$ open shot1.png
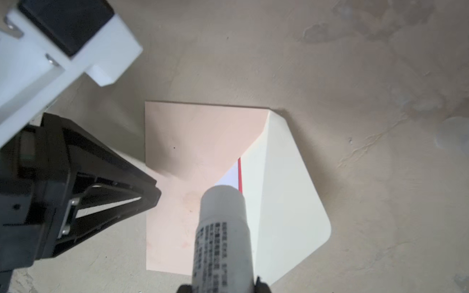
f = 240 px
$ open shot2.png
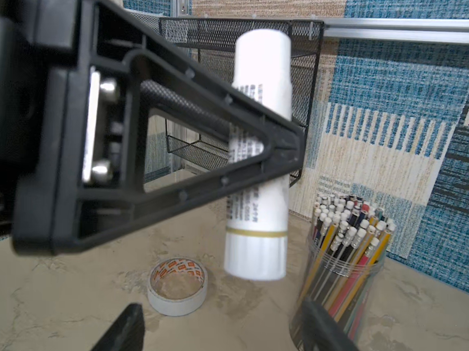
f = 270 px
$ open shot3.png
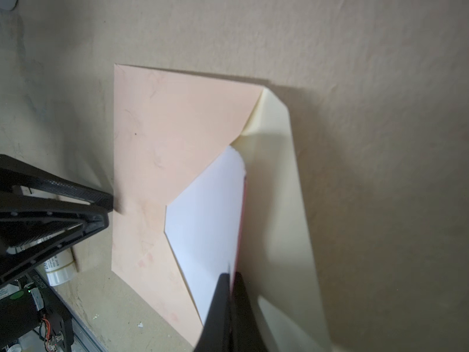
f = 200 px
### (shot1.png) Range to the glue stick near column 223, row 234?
9.5 cm

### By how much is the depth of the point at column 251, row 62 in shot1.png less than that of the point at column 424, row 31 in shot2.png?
20.9 cm

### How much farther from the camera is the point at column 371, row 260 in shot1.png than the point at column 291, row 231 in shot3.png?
13.7 cm

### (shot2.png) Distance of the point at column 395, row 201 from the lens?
54.8 cm

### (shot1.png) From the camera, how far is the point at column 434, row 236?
21.5 cm

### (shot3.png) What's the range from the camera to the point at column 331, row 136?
7.2 cm

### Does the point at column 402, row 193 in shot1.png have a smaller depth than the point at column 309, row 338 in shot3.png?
Nope

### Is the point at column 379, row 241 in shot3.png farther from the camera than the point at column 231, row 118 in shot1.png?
Nope

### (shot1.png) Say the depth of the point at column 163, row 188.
22.8 cm

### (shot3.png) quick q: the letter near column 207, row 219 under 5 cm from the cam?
Nope

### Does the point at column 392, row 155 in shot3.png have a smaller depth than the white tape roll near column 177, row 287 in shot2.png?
Yep

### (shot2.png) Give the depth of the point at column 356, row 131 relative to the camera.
55.8 cm

